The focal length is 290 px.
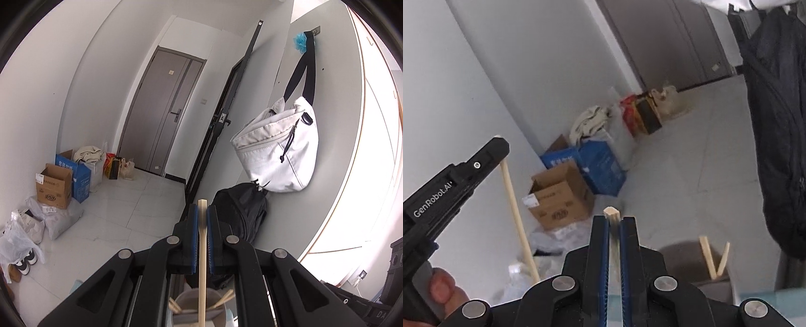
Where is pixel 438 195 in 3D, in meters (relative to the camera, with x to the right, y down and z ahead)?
(-0.097, 0.019, 0.150)

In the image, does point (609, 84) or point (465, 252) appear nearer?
point (465, 252)

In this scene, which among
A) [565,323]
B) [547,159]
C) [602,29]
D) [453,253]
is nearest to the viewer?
[565,323]

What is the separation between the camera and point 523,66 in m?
1.602

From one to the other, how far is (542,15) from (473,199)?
1.338 m

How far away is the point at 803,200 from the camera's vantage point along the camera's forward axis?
0.395 m

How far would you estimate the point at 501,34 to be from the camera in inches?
58.27

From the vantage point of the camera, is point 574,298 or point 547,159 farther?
point 547,159

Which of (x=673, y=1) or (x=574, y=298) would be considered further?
(x=673, y=1)

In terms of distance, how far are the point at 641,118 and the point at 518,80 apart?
0.908 metres

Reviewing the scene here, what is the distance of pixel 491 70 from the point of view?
140.2 centimetres

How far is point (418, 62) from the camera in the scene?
40.76 inches

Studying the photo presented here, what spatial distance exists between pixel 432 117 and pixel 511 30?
30.58 inches

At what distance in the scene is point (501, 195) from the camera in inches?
51.68

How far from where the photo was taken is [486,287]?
1.130 meters

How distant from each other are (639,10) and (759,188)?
6.086 feet

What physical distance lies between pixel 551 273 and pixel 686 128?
4.078ft

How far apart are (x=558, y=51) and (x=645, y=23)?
0.909 m

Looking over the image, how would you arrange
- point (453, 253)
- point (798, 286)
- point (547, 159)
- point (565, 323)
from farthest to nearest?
1. point (547, 159)
2. point (453, 253)
3. point (798, 286)
4. point (565, 323)

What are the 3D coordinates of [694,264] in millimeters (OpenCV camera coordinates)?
(104, 119, 315)

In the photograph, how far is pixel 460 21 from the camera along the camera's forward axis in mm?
1252

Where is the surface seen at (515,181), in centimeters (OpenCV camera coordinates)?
(-43.7, 9.2, 138.3)

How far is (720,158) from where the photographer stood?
1.412m
